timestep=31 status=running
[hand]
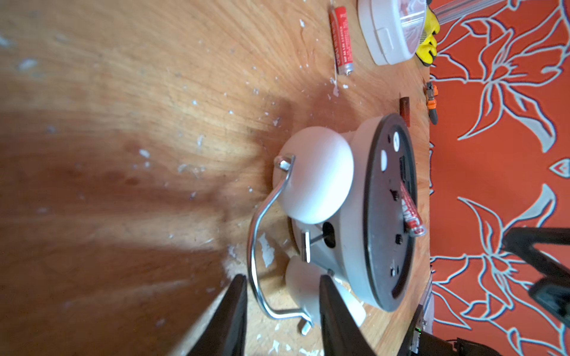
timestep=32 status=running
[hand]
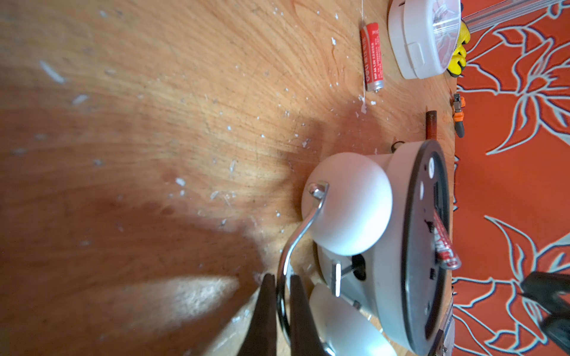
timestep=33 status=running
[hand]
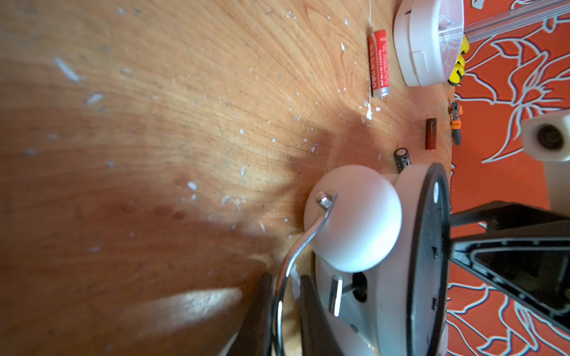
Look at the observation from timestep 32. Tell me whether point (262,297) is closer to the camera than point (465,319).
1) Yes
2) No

1) Yes

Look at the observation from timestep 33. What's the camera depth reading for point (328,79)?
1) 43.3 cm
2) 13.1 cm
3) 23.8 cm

2) 13.1 cm

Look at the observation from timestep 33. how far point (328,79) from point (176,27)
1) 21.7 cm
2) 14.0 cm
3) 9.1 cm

3) 9.1 cm

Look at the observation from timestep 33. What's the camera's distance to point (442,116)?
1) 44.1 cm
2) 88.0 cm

1) 44.1 cm

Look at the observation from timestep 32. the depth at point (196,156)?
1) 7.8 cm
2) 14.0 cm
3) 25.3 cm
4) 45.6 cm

1) 7.8 cm

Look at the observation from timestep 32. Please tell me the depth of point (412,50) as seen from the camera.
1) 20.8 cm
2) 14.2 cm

1) 20.8 cm

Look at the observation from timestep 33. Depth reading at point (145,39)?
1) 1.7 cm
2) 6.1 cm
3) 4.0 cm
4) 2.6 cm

2) 6.1 cm

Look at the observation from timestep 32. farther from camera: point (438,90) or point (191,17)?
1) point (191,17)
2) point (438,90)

2) point (438,90)

